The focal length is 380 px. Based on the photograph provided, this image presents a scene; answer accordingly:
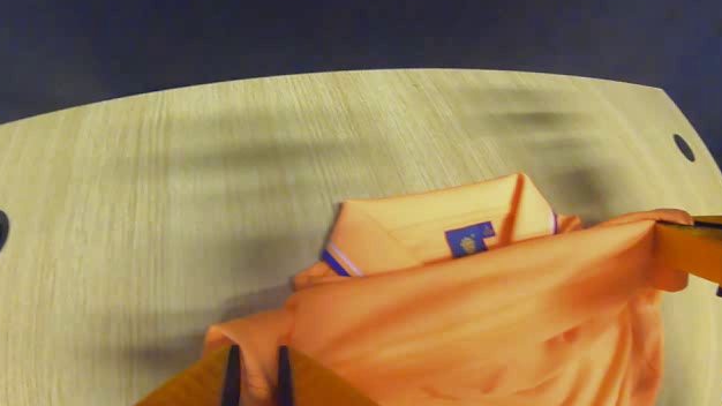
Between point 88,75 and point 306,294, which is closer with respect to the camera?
point 306,294

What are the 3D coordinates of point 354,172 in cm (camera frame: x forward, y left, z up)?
(25.7, 0.4, 2.4)

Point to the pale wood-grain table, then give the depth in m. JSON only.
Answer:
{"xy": [119, 240], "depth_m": 0.198}

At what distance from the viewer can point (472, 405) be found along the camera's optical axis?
16.6cm

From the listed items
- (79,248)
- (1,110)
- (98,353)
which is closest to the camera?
(98,353)

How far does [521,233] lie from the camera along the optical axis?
0.239 m

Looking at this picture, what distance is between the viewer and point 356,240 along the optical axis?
21.9cm

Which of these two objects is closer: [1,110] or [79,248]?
[79,248]

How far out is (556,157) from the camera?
300mm

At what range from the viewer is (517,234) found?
0.238 metres

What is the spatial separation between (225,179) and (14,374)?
21.4 cm

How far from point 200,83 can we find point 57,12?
149 mm

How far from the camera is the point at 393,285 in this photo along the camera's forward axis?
0.643ft

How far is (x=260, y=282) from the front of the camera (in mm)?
199

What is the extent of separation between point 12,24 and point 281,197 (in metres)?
0.267

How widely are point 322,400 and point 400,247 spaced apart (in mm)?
133

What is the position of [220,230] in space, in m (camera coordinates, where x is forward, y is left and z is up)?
(0.214, 0.086, -0.019)

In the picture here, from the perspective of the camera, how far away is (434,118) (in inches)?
11.90
